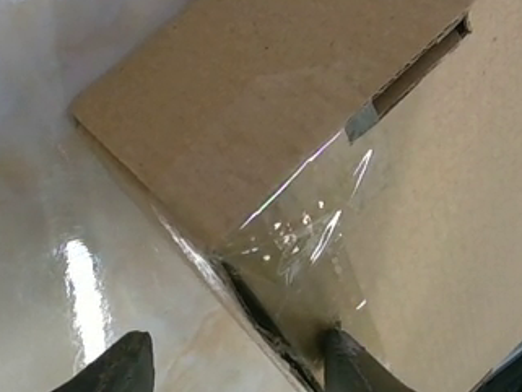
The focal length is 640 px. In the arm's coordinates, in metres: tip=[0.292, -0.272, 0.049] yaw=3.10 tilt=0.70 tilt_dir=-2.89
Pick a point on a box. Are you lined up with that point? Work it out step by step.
Box: pixel (343, 122)
Where the gripper would land if it went straight down: (147, 266)
Gap right in the image ≈ 0.010 m
Gap up in the image ≈ 0.061 m
Image right, in the arm's axes = (cos(yaw), sin(yaw)) = (cos(3.10), sin(3.10)) = (-0.999, 0.042)
Image up, in the arm's axes = (-sin(yaw), cos(yaw)) = (-0.042, -0.999)
Move = gap right × image right + gap up × image up = 0.010 × (-0.999, 0.042) + 0.061 × (-0.042, -0.999) = (-0.013, -0.061) m
Target = tip + move = (0.292, -0.272) + (-0.013, -0.061) = (0.279, -0.333) m
Length of the move = √((-0.013)² + (-0.061)²) = 0.062 m
Lined up (within 0.02 m)? 0.062 ≥ 0.02, so no
